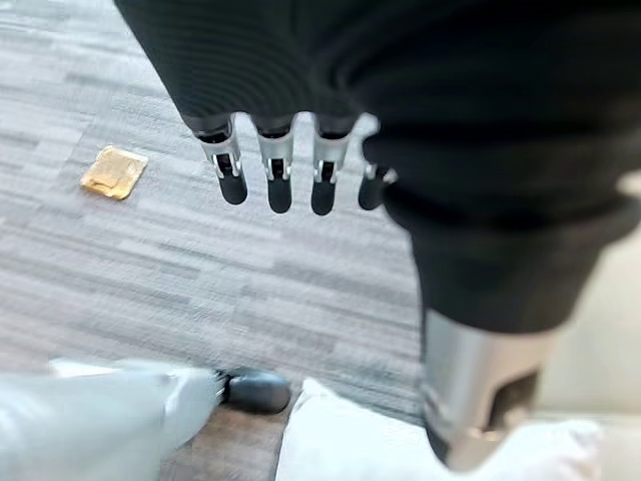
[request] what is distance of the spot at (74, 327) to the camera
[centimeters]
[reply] about 56.0 cm
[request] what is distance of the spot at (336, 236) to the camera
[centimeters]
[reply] about 65.6 cm
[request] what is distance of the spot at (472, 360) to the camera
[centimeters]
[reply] about 8.1 cm
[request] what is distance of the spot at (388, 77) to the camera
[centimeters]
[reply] about 4.9 cm
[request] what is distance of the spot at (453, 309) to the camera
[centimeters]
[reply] about 7.5 cm
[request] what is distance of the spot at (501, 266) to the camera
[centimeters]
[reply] about 5.9 cm
